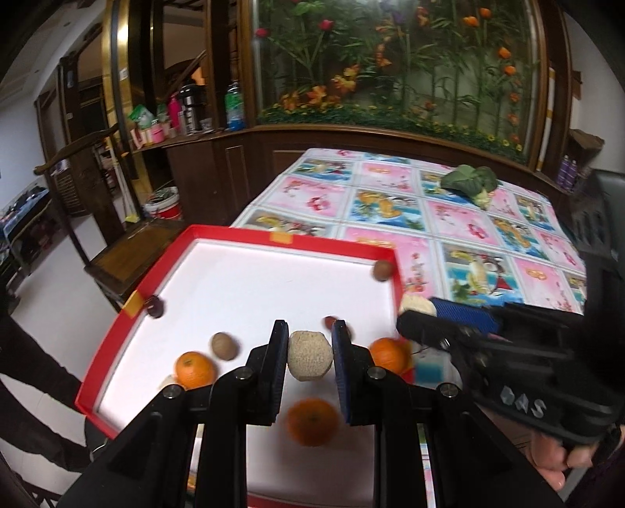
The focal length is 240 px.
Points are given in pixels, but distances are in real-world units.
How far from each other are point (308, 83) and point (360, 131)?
0.425m

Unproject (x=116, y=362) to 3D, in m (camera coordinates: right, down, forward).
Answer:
(-0.187, 0.095, 0.163)

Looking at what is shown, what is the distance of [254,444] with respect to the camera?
13.3cm

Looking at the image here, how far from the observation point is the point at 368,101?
1095 millimetres

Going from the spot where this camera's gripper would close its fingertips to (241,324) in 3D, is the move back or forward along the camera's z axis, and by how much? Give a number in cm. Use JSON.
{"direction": "forward", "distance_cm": 8.2}

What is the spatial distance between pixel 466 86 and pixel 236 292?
1.550 m

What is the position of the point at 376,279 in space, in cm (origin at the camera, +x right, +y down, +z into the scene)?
(7.5, 1.6, 26.5)

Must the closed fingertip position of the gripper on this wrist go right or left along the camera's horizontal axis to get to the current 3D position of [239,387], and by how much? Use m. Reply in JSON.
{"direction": "left", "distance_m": 0.023}

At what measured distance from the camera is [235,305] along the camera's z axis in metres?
0.229

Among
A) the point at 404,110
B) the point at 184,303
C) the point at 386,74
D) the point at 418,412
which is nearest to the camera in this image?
the point at 418,412

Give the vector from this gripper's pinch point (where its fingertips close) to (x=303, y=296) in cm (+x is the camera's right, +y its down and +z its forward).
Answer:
(-0.6, -0.3, 11.3)

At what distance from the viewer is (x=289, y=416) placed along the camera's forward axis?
0.445ft

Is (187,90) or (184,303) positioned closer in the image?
(184,303)

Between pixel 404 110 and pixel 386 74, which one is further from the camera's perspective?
pixel 404 110

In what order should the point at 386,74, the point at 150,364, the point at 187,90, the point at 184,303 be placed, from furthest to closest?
the point at 187,90 → the point at 386,74 → the point at 184,303 → the point at 150,364

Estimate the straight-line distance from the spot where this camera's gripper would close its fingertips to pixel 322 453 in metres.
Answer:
0.098

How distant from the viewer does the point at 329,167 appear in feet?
1.790

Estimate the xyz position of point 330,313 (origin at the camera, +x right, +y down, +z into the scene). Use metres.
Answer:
(0.020, 0.047, 0.227)

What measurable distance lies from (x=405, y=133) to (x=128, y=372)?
1411 millimetres

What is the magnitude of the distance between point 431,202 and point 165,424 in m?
0.502

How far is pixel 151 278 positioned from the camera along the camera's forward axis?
0.223 meters

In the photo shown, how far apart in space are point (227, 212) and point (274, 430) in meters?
1.547

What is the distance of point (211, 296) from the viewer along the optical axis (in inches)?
9.33

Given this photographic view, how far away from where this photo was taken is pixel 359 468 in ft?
0.396

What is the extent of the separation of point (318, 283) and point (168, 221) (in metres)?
0.963

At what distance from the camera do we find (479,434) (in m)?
0.044
